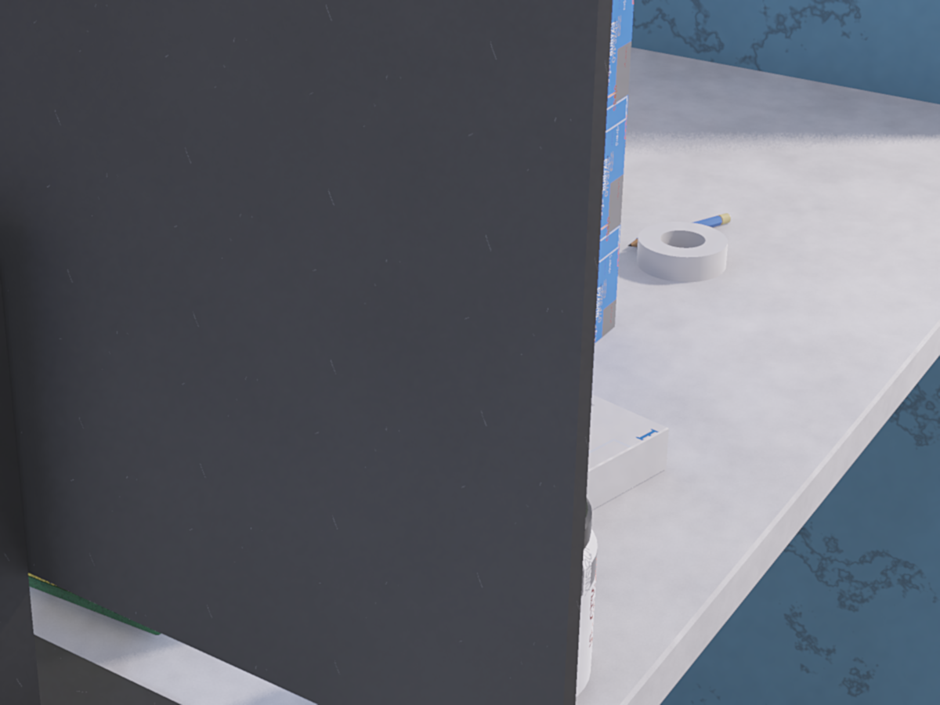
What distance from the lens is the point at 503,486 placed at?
635 mm

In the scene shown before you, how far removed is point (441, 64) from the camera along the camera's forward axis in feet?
1.93

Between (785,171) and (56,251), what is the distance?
95.1 cm

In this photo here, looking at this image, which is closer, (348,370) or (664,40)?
(348,370)

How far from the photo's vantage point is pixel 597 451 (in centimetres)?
110.7

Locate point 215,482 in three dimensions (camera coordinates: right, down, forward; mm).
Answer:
(-92, 47, 716)

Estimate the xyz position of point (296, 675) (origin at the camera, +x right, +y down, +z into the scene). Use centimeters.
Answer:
(-6.4, 11.8, 72.9)

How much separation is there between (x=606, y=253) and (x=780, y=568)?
80.9cm

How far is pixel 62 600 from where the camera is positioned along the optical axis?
1014mm

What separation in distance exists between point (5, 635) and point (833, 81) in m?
1.15

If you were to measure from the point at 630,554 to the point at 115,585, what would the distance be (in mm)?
368

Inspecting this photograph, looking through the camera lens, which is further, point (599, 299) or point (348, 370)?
point (599, 299)

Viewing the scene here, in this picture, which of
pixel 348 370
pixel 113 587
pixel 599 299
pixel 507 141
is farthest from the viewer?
pixel 599 299

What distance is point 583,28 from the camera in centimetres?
55.5

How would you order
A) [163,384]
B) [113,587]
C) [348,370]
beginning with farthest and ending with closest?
[113,587]
[163,384]
[348,370]

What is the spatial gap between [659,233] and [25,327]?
0.73 metres

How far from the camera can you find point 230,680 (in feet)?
3.14

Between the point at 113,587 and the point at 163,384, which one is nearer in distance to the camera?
the point at 163,384

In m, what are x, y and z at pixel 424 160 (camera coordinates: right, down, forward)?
(-0.014, -0.059, 0.605)

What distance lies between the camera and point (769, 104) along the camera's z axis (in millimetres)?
1718

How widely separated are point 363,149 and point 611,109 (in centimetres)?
62.4

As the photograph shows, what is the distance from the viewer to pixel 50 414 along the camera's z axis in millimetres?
757

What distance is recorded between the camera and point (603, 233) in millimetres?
1260
